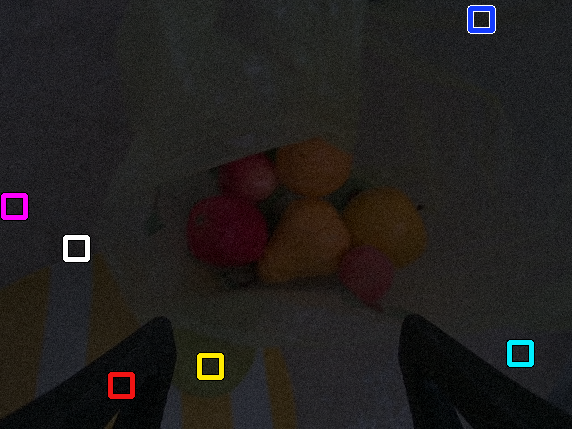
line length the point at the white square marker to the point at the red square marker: 26.0 cm.
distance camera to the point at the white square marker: 28.9 cm.
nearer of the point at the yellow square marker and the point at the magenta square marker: The point at the yellow square marker.
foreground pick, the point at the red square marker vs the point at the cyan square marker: The point at the red square marker.
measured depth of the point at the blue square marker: 21.4 cm.
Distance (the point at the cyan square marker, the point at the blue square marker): 31.3 cm.
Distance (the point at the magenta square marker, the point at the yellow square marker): 22.3 cm.
